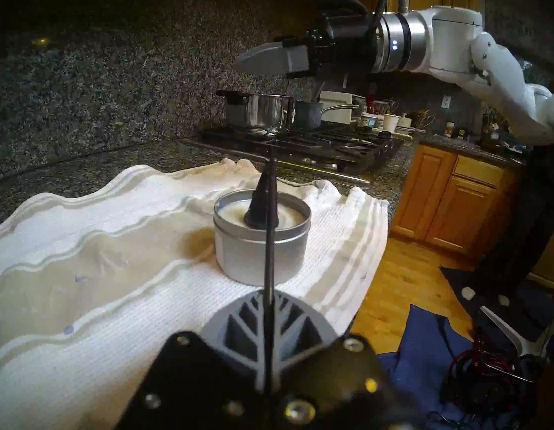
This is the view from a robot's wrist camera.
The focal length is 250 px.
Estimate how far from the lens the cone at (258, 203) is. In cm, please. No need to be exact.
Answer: 17 cm.
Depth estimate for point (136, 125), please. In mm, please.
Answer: 580 mm.
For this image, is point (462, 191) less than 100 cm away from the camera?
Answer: No.
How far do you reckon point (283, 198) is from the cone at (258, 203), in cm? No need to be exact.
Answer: 5 cm.
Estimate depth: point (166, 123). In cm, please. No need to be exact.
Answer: 65 cm.
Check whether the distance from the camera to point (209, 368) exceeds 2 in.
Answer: Yes.
